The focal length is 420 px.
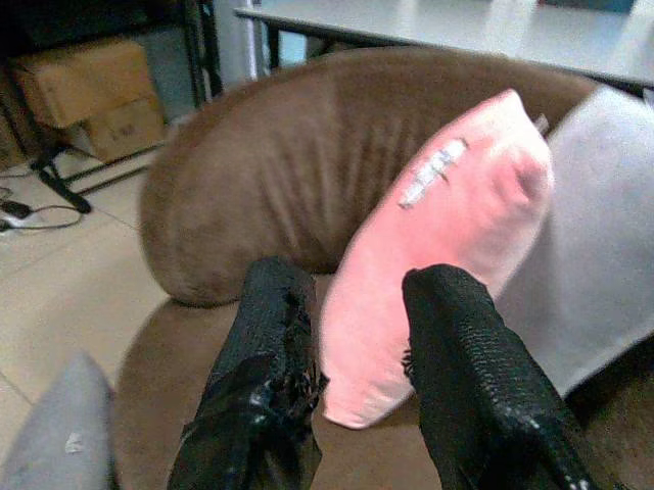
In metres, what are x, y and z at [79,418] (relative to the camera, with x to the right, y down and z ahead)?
(-0.335, 0.240, 0.563)

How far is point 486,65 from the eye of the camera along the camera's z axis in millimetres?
633

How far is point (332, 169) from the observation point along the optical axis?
0.671 m

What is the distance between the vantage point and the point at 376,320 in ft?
1.417

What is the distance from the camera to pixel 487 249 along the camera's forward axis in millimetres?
337

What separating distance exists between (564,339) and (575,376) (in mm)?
45

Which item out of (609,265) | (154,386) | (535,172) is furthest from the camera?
(154,386)

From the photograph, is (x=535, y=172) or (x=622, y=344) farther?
(x=622, y=344)

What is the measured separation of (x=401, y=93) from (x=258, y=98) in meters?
0.222

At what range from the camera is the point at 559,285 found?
16.54 inches

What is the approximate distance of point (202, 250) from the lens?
0.617 meters

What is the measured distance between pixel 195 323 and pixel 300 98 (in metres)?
0.388

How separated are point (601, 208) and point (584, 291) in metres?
0.082

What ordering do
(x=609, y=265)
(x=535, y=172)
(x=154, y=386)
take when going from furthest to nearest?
1. (x=154, y=386)
2. (x=609, y=265)
3. (x=535, y=172)

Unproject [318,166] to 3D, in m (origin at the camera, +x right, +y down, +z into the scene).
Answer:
(-0.014, -0.118, 0.667)

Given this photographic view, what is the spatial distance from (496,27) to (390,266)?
2.429 ft

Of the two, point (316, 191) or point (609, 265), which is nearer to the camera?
point (609, 265)

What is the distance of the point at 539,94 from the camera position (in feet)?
1.942

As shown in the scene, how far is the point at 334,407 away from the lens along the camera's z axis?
0.495m

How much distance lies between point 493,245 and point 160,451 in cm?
43.9

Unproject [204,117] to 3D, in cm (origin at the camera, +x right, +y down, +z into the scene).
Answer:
(-18.5, -18.6, 63.0)

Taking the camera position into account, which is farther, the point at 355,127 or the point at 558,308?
the point at 355,127

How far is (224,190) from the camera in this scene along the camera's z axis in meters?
0.614
